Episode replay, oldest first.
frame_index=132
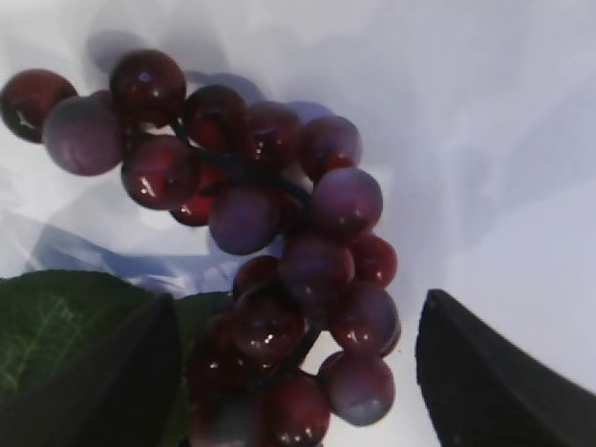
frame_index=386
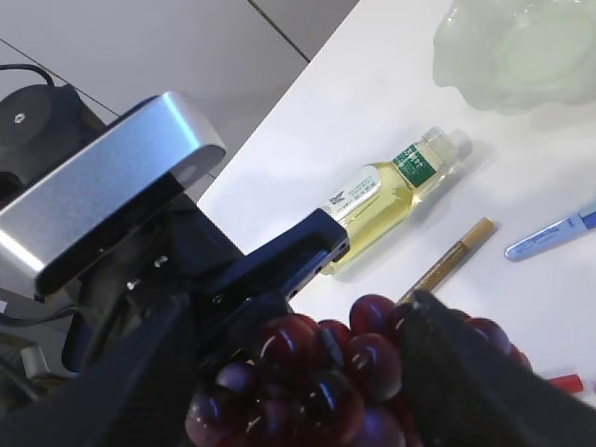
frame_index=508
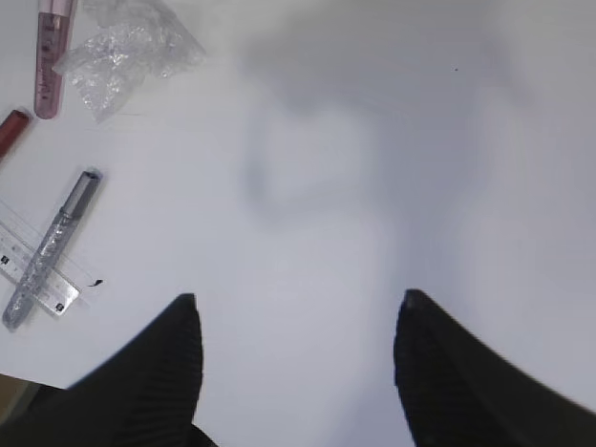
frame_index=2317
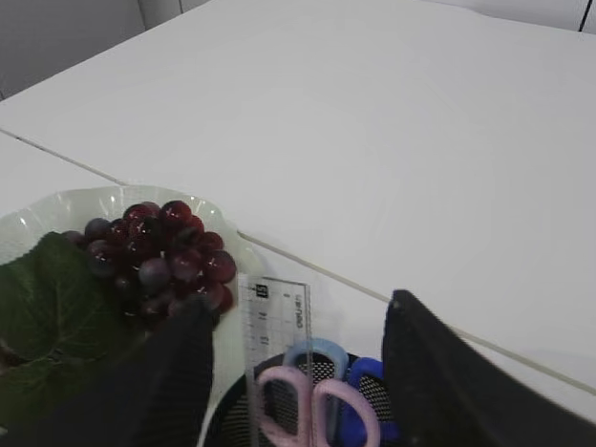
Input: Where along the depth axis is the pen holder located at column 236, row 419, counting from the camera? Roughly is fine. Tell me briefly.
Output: 186 millimetres, roughly.
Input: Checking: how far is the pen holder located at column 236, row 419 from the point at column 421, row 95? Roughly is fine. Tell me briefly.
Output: Roughly 459 millimetres in a straight line.
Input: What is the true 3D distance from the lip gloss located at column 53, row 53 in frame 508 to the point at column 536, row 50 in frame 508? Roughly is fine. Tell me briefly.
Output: About 314 millimetres.
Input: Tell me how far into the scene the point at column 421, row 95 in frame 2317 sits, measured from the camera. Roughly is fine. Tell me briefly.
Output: The depth is 547 millimetres.
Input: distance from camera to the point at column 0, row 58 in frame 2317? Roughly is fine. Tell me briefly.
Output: Around 908 millimetres.
